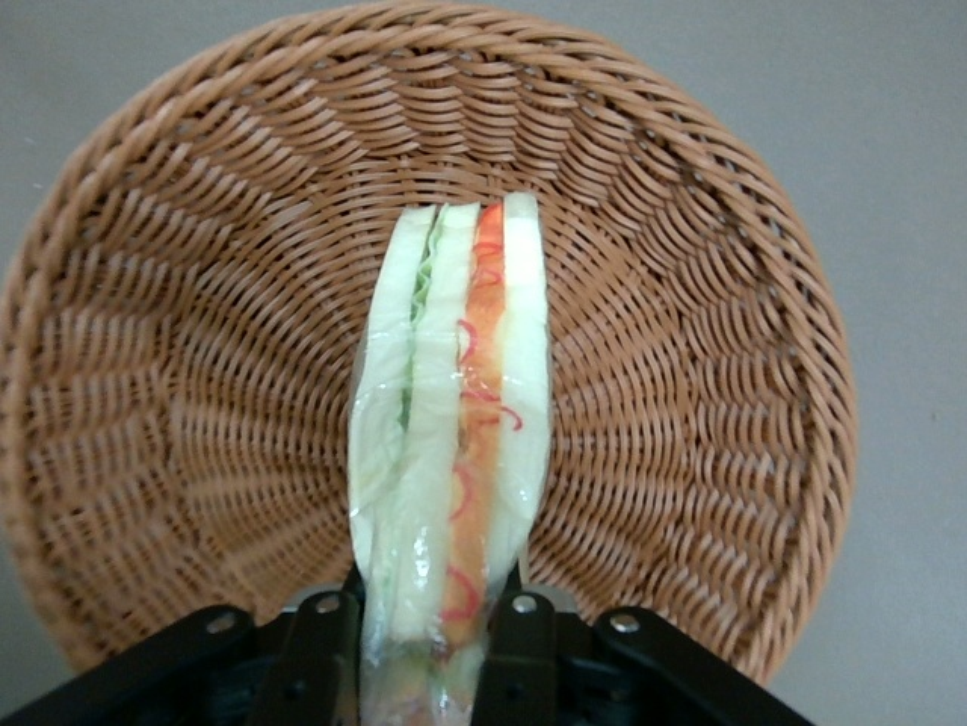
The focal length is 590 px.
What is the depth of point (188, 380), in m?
0.24
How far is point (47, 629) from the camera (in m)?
0.21
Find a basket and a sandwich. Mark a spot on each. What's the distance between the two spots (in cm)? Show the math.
Basket: pixel (695, 394), depth ~ 23.3 cm
Sandwich: pixel (449, 439), depth ~ 14.1 cm
Difference across the image ~ 9.2 cm
Depth difference = 23.3 - 14.1 = 9.2 cm
Total distance = sqrt(difference across the image**2 + depth difference**2) = sqrt(9.2**2 + 9.2**2) = 13.0 cm
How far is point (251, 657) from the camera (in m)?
0.11
